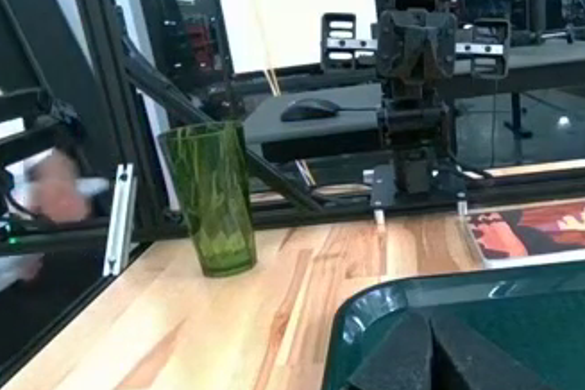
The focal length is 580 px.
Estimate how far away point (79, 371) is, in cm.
47.4
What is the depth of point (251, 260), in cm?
64.9
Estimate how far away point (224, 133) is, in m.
0.592
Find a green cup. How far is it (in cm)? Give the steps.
Location: (201, 147)
Endpoints: (181, 205), (247, 195)
Span in the image = √((247 - 181)² + (205 - 195)²) = 67 px
True span ≈ 6.8 cm
Distance from the camera = focal length × true span / span in the image = 580 × 6.8 / 67 = 58.9 cm
